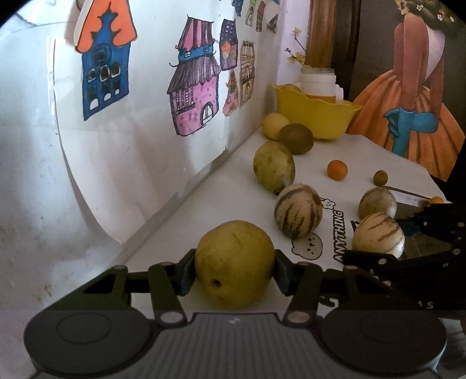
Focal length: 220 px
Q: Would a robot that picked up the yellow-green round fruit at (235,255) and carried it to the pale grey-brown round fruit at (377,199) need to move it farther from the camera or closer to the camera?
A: farther
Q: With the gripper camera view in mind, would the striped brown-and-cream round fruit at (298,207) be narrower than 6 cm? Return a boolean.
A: True
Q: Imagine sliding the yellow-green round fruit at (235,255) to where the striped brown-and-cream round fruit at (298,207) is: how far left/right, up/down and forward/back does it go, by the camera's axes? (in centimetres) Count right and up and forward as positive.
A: +5.6, +2.4, +7.2
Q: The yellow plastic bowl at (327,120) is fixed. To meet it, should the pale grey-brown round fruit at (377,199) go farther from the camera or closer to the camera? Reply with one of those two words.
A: farther
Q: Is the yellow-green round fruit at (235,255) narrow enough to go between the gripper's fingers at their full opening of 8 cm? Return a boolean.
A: True
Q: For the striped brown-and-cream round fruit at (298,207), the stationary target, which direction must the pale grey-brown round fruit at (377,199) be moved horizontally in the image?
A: left
